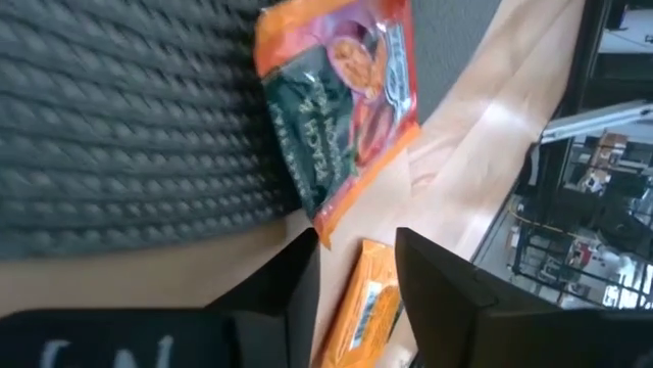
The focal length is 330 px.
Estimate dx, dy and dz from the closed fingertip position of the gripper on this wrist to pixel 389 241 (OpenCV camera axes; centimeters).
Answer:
(2.0, 0.8, 5.5)

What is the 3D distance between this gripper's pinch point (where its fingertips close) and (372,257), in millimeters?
42

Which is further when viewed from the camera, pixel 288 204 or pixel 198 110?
pixel 288 204

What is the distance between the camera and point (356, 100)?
0.089 meters

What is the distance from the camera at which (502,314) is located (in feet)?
0.181

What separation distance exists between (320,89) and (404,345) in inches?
8.26

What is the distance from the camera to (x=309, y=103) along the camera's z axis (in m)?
0.078

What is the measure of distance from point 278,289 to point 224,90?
0.147 ft

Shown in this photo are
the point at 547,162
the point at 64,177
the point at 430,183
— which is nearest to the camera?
the point at 64,177

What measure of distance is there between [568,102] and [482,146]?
1.129 ft

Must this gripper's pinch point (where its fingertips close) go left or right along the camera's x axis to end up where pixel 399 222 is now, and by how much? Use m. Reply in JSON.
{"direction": "right", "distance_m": 0.026}

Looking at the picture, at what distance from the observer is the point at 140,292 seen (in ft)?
0.241

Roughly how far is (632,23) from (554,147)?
3609mm

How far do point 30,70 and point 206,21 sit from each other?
3.1cm

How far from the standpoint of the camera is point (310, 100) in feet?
0.257

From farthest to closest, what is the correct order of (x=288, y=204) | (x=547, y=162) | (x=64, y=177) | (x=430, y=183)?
(x=547, y=162), (x=430, y=183), (x=288, y=204), (x=64, y=177)

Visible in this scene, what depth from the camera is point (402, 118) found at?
10.8cm

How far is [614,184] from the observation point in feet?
13.798

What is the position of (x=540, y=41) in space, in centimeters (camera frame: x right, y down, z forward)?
(18.6, -12.8, 28.8)

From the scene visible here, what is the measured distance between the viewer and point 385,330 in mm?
185

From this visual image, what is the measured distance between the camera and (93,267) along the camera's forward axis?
64mm

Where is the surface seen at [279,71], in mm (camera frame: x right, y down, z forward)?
(-11, -25, 71)

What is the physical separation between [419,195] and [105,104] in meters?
0.151

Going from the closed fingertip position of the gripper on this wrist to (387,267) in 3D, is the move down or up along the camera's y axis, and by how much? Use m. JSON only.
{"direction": "down", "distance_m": 0.020}

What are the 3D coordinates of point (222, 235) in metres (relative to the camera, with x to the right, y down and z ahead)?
(-0.028, 0.013, 0.086)

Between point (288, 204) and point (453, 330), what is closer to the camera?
point (453, 330)
